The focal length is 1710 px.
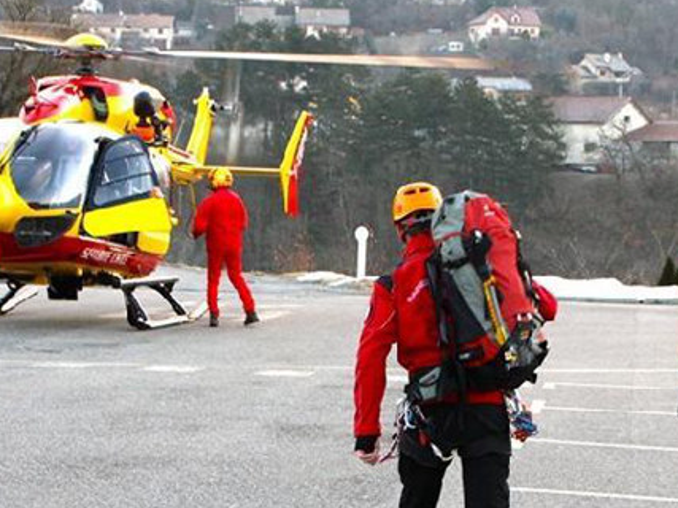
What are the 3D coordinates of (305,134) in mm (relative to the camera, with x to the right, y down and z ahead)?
(-541, -1943, 27712)

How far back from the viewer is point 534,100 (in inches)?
2916

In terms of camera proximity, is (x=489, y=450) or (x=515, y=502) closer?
(x=489, y=450)

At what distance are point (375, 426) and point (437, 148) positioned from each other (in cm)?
6575

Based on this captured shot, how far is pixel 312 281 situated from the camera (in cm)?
3312

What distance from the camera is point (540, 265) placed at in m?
67.9

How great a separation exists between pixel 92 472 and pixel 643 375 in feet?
25.5

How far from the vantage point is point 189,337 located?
760 inches

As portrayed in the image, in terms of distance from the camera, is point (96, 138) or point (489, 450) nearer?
point (489, 450)

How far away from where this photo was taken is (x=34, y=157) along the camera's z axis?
18.9m

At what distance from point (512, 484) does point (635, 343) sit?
10.4 meters

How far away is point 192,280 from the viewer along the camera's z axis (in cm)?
3116

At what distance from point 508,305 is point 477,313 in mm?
133

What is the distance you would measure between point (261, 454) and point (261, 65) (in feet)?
190

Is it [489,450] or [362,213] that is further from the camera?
[362,213]

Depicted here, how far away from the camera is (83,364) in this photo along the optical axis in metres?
16.2

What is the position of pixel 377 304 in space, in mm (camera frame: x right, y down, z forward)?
(151, 198, 6769)

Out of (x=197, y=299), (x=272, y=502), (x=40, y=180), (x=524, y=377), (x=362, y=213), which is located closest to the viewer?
(x=524, y=377)

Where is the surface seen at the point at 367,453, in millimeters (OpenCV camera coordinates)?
(113, 786, 6718)

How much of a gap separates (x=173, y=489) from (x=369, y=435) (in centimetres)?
347

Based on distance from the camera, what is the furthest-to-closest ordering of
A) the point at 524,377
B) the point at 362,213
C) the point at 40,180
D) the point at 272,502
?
the point at 362,213 → the point at 40,180 → the point at 272,502 → the point at 524,377

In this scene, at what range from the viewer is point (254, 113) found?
69280 mm

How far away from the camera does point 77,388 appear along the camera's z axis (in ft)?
47.1
